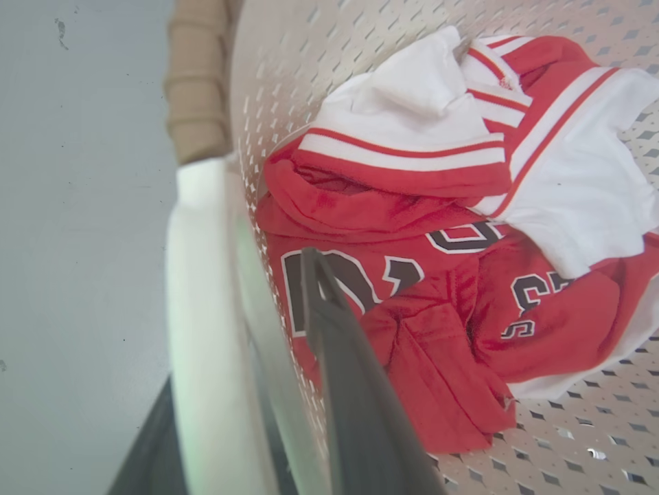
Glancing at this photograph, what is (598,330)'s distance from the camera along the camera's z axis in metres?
0.233

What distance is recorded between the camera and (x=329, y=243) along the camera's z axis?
226 millimetres

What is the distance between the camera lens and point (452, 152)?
8.75 inches

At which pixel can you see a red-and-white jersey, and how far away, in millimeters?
(439,288), 231 millimeters

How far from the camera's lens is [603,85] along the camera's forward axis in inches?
9.08

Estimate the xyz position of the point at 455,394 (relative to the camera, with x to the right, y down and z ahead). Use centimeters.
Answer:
(7.4, 8.7, 21.2)

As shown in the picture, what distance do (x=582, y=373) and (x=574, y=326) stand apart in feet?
0.099

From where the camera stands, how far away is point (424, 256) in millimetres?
229

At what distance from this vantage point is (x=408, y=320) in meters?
0.222

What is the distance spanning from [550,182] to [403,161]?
0.101 m

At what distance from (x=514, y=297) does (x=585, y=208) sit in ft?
0.260

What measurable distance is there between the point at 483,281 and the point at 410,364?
3.15 inches

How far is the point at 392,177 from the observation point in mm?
224

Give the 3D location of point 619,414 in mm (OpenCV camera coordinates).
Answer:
(166, 95, 208)

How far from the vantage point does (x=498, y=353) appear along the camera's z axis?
9.27 inches
